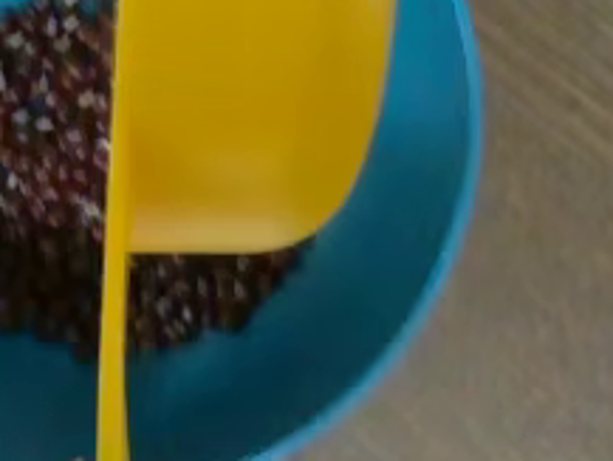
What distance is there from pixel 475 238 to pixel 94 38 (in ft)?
0.432

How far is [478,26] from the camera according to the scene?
30.0 cm

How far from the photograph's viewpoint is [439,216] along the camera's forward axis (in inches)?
7.99

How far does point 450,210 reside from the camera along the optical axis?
19.7 centimetres

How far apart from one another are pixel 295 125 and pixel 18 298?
16.6 centimetres

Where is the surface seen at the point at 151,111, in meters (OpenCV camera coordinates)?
(-0.018, -0.013, 0.102)

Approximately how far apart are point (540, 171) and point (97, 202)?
0.137 meters

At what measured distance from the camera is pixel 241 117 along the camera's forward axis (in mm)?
106

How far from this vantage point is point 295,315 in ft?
0.812

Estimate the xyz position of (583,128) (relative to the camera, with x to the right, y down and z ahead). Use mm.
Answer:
(82, -32, 299)

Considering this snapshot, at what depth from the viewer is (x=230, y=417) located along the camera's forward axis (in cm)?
21.9

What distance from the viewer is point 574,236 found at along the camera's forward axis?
29.8 centimetres

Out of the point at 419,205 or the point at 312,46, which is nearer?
the point at 312,46

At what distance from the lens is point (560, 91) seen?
299 mm

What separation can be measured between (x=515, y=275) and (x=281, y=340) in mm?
89

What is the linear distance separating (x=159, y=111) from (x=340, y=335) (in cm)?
12.5

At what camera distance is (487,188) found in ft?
0.978

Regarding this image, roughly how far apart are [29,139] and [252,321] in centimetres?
8.1

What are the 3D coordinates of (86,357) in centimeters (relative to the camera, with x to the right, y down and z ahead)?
(-6.1, 3.5, 25.0)
